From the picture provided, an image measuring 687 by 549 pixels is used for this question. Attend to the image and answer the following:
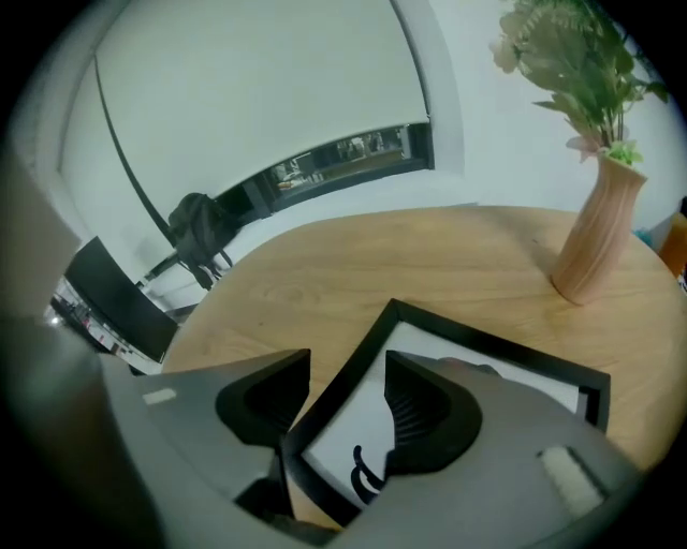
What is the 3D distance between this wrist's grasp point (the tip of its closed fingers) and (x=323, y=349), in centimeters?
3.7

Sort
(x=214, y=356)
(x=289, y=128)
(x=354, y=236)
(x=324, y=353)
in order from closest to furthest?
(x=324, y=353), (x=214, y=356), (x=354, y=236), (x=289, y=128)

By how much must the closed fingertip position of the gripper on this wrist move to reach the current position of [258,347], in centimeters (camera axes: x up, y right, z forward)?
(-3.1, -8.6, 4.6)

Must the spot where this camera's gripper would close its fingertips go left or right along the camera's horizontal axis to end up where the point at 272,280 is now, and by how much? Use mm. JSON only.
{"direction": "left", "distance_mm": 104}

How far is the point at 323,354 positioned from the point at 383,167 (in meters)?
0.91

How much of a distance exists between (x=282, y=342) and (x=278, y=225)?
2.167ft

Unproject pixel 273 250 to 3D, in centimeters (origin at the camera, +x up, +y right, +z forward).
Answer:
(4.1, -14.6, 31.4)

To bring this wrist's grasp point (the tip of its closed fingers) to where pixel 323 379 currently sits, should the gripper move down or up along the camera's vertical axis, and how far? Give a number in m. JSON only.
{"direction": "down", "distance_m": 0.036}

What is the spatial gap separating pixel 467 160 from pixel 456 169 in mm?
74

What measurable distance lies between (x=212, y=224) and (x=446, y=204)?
3.392 ft

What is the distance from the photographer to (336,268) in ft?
0.69

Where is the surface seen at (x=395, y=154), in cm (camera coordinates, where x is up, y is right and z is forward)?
(66.2, 29.1, 79.1)

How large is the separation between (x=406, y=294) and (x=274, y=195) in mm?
950

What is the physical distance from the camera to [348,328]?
0.14m

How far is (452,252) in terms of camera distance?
0.562ft

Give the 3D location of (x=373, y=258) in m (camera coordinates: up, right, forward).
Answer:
(0.014, 0.036, 0.204)

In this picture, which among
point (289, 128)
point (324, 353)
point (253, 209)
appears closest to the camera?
point (324, 353)

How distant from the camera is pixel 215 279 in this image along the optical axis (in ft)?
2.54

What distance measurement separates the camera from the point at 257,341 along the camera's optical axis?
15.9cm

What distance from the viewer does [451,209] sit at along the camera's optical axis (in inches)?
9.21

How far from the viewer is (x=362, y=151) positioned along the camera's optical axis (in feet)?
2.55

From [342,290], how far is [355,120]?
70.4 cm

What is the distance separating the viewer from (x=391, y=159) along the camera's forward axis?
80.7 cm

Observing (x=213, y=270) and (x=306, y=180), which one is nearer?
(x=213, y=270)

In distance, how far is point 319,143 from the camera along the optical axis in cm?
56.8

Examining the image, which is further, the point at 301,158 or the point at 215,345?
the point at 301,158

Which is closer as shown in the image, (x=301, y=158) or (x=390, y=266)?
(x=390, y=266)
